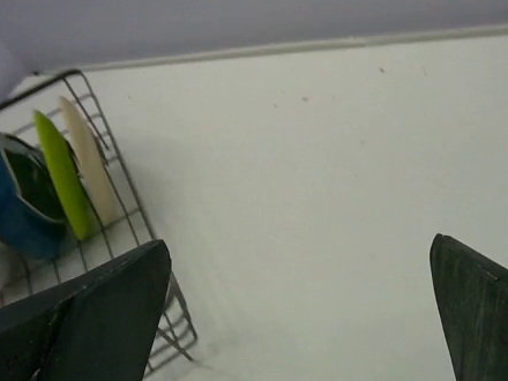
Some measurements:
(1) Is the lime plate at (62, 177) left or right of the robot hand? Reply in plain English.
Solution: From the hand's current position, the lime plate at (62, 177) is to the left.
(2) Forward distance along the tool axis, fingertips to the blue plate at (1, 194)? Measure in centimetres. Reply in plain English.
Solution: Along the gripper's pointing direction, the blue plate at (1, 194) lies ahead of the fingertips by 18.6 centimetres.
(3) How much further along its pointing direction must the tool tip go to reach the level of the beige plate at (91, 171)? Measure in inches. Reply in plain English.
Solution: The forward offset of the beige plate at (91, 171) from the gripper's fingertips along the gripper's pointing direction is 8.8 inches.
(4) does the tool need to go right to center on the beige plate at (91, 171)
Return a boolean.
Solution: False
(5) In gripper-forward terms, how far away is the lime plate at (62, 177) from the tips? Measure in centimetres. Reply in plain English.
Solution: Moving straight along its axis, the tool tip reaches the level of the lime plate at (62, 177) after 21.0 centimetres.
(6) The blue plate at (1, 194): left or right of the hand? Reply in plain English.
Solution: In the photo, the blue plate at (1, 194) is found to the left of the gripper.
